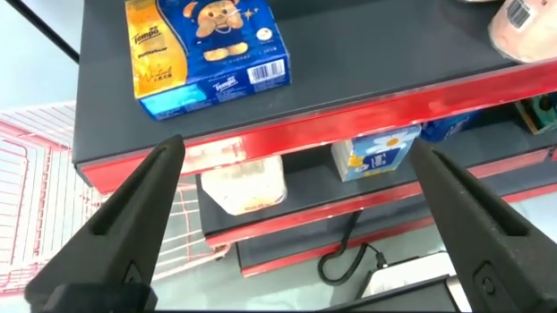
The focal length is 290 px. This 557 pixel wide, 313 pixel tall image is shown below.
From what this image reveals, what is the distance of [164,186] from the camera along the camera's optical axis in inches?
4.15

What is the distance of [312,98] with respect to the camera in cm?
32.6

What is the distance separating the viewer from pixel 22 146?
0.748 m

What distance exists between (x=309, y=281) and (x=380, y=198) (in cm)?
58.2

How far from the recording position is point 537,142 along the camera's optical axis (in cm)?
71.8

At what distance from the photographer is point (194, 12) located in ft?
1.047

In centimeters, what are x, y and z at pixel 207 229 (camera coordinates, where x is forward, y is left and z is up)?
(70.1, 17.2, -17.4)

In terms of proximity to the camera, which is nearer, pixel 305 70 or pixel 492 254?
pixel 492 254

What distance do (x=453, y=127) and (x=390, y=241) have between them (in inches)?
23.30

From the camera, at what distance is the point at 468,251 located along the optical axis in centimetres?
8.9

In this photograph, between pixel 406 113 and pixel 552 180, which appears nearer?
pixel 406 113

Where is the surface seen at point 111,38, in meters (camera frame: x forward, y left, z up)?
(0.379, 0.219, 0.156)

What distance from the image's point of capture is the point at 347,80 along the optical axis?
0.331m

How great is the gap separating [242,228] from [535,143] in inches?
29.50

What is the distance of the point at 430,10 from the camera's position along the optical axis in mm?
361

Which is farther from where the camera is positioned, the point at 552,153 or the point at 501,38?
the point at 552,153

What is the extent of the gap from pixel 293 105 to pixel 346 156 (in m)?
0.325

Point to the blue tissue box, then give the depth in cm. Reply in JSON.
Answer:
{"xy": [206, 52], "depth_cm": 29.7}
